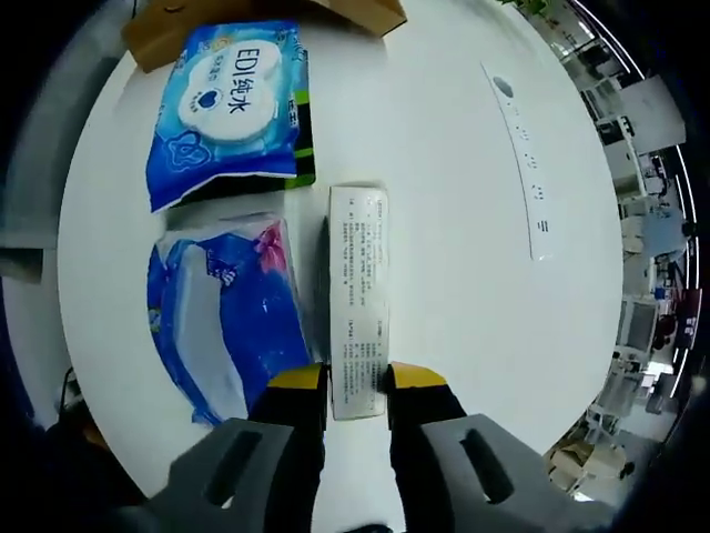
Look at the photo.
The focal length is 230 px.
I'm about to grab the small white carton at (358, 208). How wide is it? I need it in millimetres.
25 millimetres.
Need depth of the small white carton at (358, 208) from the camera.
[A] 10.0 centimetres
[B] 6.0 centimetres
[A]
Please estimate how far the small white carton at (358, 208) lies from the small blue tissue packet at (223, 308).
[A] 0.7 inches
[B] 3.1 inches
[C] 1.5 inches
[B]
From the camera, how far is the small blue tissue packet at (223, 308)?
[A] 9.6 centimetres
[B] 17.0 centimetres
[A]
